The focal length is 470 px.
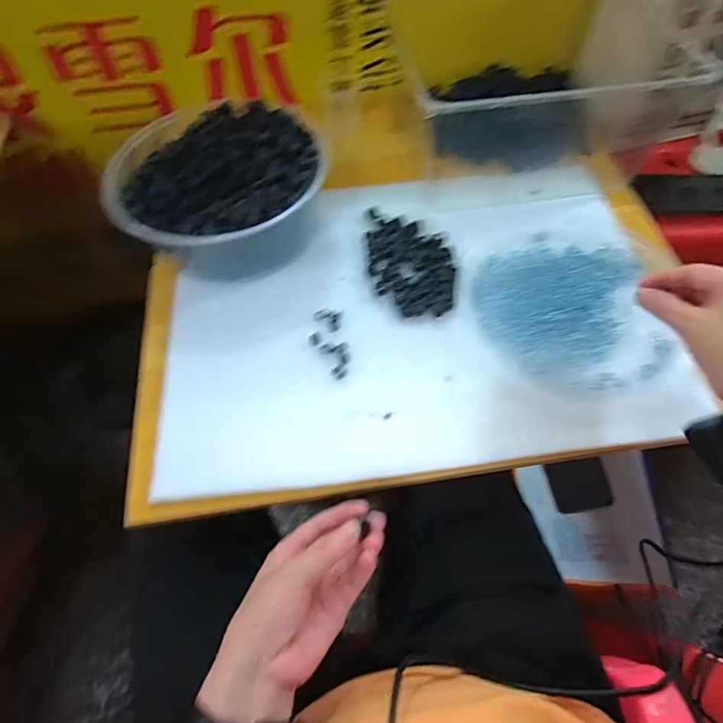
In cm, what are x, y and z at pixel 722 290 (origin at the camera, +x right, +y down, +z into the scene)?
(29.5, -5.8, 38.1)

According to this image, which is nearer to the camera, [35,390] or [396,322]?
[396,322]

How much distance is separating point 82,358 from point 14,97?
2.802 feet

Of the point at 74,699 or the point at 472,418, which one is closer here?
the point at 472,418

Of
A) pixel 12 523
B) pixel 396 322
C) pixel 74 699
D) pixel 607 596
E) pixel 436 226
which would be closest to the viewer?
pixel 396 322

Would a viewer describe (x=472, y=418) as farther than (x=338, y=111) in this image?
No

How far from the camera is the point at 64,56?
0.68 metres

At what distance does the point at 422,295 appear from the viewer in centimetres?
52.6

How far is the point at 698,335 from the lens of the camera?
0.37m

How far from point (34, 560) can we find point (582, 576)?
116.3 cm

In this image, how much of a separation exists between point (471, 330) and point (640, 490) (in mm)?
474

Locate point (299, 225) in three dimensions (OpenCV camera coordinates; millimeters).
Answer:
(-77, -168, 579)

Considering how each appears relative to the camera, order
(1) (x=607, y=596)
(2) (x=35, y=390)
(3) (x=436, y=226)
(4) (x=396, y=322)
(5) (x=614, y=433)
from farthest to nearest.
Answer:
(2) (x=35, y=390) > (1) (x=607, y=596) > (3) (x=436, y=226) > (4) (x=396, y=322) > (5) (x=614, y=433)

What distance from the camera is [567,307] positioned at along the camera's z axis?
51.0cm

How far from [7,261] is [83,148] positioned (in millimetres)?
593

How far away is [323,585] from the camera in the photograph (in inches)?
14.25

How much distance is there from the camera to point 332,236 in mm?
578

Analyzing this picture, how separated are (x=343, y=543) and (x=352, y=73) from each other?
0.69 metres

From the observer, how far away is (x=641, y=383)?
0.47 m

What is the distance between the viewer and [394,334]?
51.4 centimetres

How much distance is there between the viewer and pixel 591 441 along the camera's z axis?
44.6cm

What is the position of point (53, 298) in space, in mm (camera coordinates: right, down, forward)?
(-901, -185, 1365)

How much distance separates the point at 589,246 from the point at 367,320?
284mm
